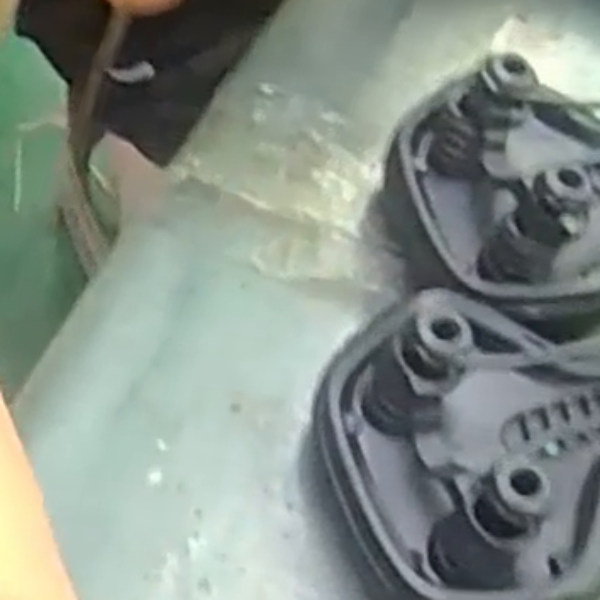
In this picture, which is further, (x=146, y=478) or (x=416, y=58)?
(x=416, y=58)

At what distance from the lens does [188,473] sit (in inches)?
26.39

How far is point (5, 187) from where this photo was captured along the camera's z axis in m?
1.756

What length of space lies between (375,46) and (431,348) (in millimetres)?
354

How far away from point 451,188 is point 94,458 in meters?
0.277

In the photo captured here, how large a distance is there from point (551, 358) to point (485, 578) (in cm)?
12.5

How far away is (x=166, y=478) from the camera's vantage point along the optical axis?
669 millimetres

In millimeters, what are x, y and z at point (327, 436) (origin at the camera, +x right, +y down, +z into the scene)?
(15, 75, 652)

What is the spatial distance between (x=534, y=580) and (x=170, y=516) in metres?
0.201

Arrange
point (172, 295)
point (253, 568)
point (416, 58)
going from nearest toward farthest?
point (253, 568)
point (172, 295)
point (416, 58)

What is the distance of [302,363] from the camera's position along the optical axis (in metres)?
0.712

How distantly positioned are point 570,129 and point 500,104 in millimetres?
69

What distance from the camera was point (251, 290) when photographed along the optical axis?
29.32 inches

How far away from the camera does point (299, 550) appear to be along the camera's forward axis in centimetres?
65.4

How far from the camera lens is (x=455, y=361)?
1.974ft

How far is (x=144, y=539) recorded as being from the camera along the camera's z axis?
25.55 inches

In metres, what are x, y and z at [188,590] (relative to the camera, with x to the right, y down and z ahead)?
(-0.061, 0.158, 0.641)

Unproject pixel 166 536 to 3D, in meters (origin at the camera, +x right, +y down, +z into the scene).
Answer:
(-0.074, 0.131, 0.652)

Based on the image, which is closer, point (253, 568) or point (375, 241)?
point (253, 568)

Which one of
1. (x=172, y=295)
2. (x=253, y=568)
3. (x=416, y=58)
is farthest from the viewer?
(x=416, y=58)

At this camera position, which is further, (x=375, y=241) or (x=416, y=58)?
(x=416, y=58)

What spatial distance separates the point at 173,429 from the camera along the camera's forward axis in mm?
685

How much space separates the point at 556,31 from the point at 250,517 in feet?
1.533
